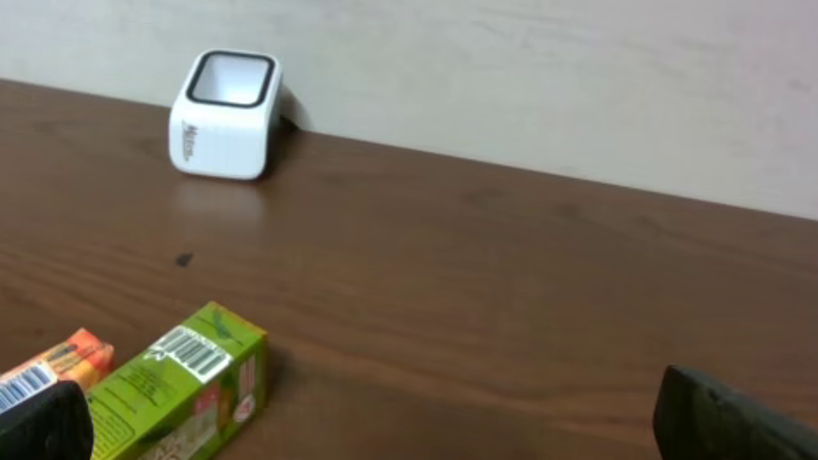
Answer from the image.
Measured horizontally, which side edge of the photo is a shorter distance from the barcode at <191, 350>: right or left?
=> left
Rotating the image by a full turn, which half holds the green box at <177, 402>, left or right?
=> left
